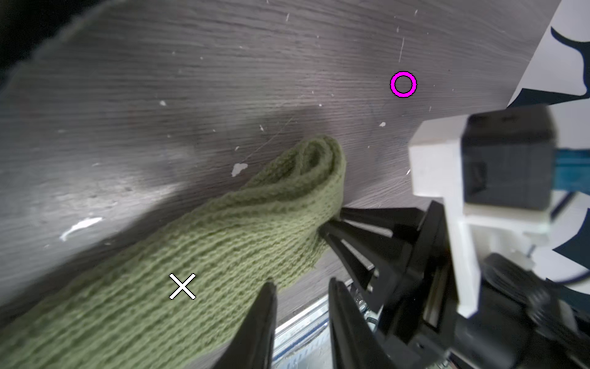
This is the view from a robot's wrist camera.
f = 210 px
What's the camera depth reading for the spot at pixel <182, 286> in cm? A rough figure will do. 12 centimetres
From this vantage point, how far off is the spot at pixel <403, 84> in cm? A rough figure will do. 18 centimetres
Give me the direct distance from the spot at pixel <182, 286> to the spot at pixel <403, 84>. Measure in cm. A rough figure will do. 22 centimetres
